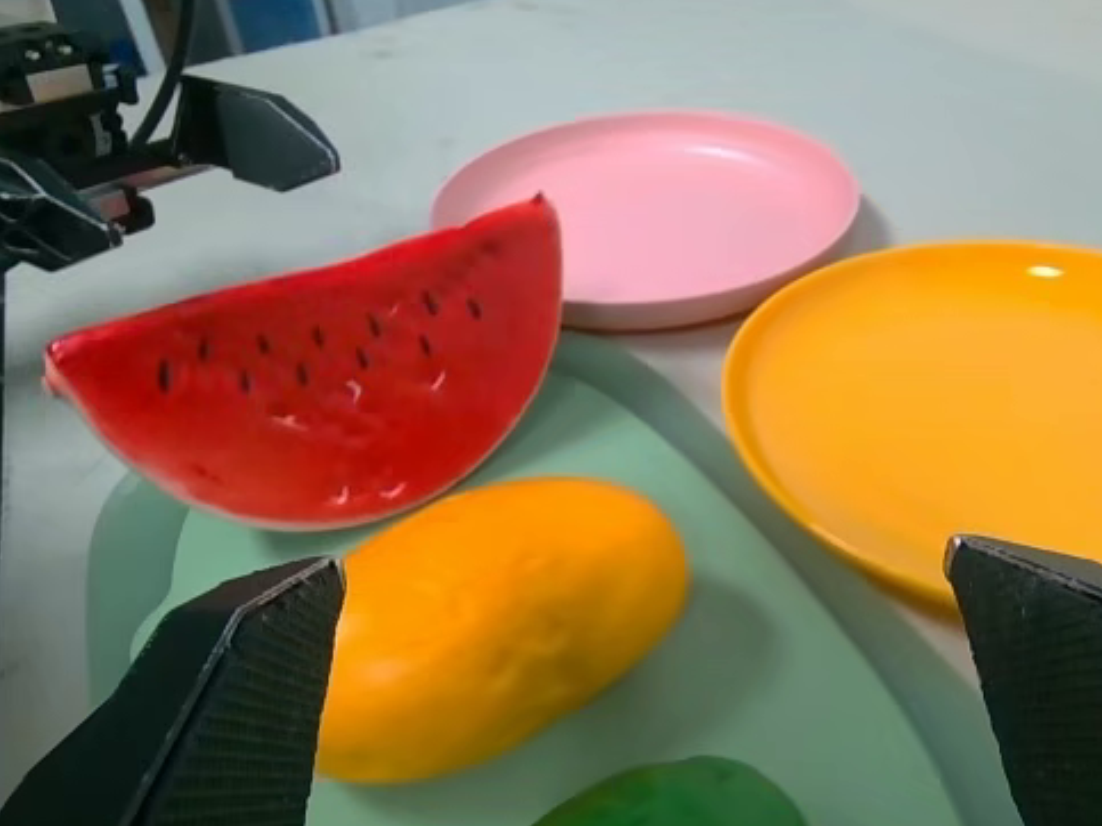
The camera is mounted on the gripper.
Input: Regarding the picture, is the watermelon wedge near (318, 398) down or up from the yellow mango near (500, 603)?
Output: up
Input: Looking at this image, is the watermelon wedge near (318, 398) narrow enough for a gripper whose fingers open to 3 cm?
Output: nope
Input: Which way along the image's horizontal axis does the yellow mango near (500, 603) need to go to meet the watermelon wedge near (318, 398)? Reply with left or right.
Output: left
